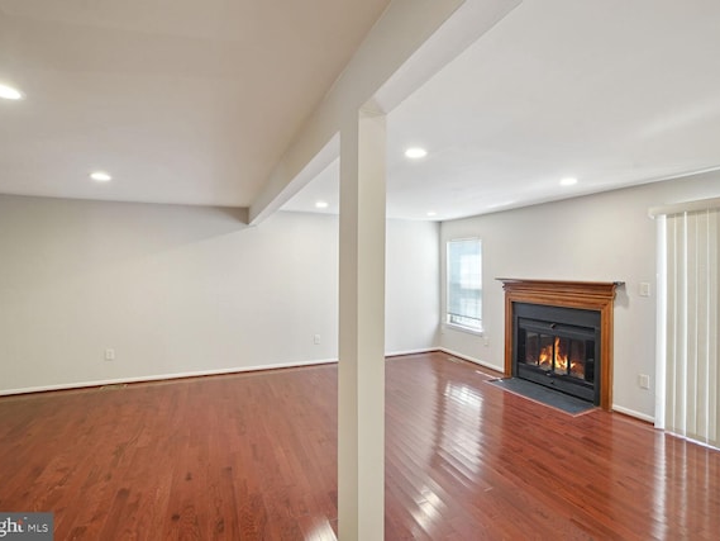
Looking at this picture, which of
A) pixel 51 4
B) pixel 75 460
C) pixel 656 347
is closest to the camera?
pixel 51 4

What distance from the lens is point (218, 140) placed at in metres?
2.33

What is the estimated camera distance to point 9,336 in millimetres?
4199

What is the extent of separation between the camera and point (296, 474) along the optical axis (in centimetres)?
254

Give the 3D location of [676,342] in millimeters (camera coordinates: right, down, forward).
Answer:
(2929, 666, 3122)

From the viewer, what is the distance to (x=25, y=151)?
2.61m

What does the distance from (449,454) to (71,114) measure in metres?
3.38

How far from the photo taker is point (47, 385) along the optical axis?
4338 mm

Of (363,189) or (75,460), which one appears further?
(75,460)

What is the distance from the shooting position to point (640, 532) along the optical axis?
192 centimetres

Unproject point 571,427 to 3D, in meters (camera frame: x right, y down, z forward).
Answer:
(2.01, 1.49, 3.23)

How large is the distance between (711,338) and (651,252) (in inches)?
35.5

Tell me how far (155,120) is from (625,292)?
4.39 m

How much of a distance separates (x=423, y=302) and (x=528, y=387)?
7.68 feet

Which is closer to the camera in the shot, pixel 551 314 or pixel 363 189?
pixel 363 189

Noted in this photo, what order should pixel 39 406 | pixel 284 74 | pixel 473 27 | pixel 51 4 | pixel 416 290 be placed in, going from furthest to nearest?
pixel 416 290
pixel 39 406
pixel 284 74
pixel 51 4
pixel 473 27

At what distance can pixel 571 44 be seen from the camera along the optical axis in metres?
1.26

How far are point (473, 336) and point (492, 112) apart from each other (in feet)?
14.3

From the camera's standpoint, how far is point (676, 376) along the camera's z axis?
3.11 m

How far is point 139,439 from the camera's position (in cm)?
312

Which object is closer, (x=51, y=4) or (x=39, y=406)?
(x=51, y=4)

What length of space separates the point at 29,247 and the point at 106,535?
3828 millimetres

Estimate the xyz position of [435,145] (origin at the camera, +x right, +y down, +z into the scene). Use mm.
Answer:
(525, -859, 2369)
